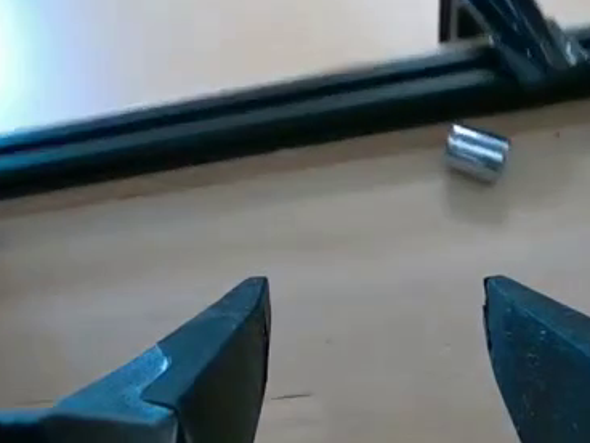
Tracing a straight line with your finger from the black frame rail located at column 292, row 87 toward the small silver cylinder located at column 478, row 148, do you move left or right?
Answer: Right.
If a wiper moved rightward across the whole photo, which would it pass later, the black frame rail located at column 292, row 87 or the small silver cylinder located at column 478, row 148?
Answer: The small silver cylinder.
